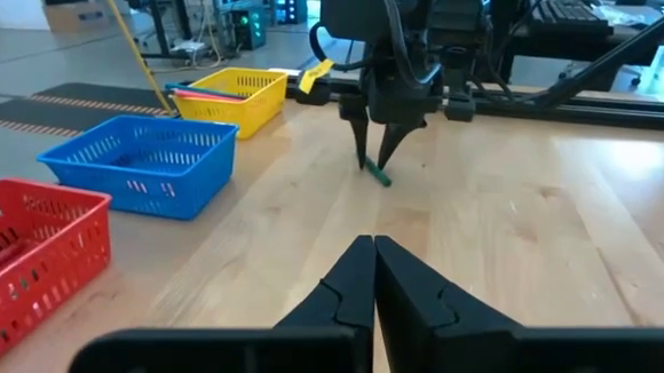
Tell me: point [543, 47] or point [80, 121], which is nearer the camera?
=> point [543, 47]
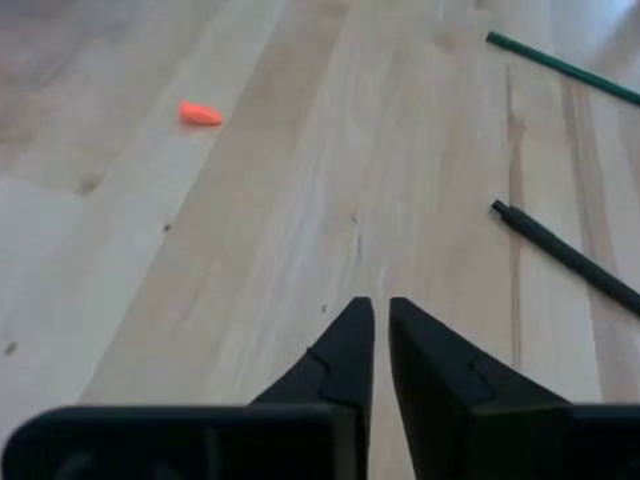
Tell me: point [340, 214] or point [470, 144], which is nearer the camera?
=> point [340, 214]
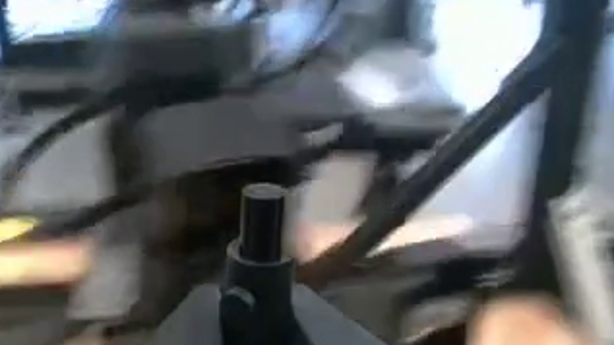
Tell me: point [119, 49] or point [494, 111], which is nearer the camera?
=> point [119, 49]
